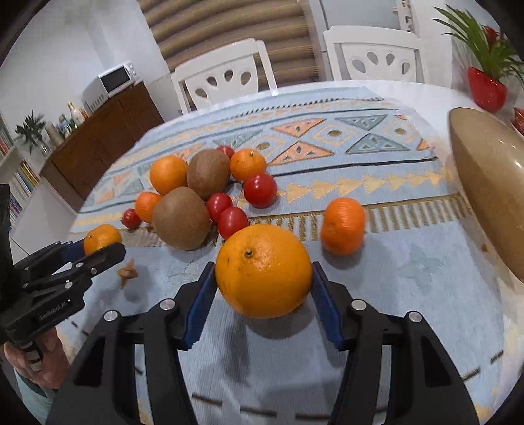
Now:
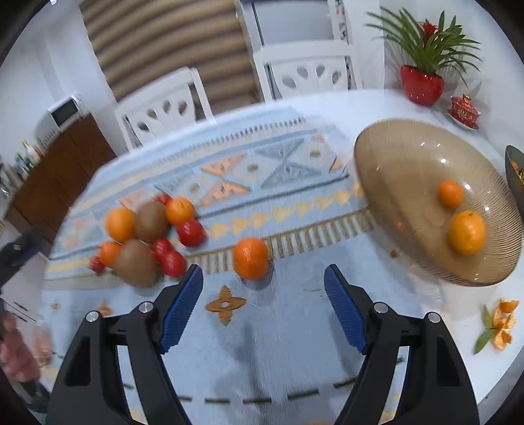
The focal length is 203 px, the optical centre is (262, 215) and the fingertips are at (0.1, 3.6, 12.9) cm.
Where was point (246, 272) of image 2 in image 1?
[340, 241]
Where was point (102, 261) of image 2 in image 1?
[137, 213]
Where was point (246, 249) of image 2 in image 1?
[343, 212]
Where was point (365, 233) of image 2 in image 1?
[458, 220]
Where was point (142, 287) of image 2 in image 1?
[185, 249]
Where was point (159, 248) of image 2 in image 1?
[216, 205]
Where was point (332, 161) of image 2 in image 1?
[419, 141]
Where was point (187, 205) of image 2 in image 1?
[259, 158]
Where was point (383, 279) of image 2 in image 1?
[475, 275]
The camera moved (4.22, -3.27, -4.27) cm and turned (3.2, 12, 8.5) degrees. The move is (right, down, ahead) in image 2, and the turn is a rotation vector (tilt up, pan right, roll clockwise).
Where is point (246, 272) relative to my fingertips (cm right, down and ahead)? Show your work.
Same point in image 1: (340, 241)
Lens distortion: too large to triangulate
Depth ~ 17.8 cm
Right of the camera = (x - centre x) * depth / focal length = (246 - 262) * 17.8 / 203 = -1.4 cm
Down from the camera = (y - centre y) * depth / focal length = (272 - 215) * 17.8 / 203 = 5.0 cm
From the fingertips = (right, down, depth) - fingertips = (-1.4, 5.0, 17.8) - (0.1, 3.6, 12.9) = (-1.5, 1.4, 4.9) cm
If I closed now, would that point be between the fingertips? no
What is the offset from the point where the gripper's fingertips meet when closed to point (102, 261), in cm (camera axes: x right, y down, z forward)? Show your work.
Same point in image 1: (137, 213)
Lens distortion: too large to triangulate
Depth ~ 22.2 cm
Right of the camera ~ -23.5 cm
Down from the camera ~ 6.6 cm
From the fingertips = (right, down, depth) - fingertips = (-23.5, 6.6, 22.2) - (0.1, 3.6, 12.9) = (-23.6, 3.0, 9.3) cm
If I closed now, would that point be between the fingertips? no
